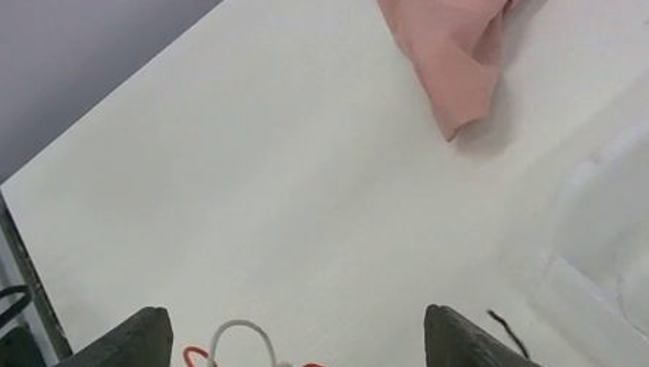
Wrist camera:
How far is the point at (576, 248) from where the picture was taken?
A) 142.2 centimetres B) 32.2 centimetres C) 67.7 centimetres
B
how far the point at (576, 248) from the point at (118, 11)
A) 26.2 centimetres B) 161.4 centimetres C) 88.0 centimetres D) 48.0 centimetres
D
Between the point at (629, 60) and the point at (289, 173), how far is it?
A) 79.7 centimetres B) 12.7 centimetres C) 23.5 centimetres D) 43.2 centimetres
C
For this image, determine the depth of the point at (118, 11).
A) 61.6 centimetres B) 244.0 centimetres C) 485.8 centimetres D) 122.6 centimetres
A
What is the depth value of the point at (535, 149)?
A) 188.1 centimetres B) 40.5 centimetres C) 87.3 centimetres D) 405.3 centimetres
B
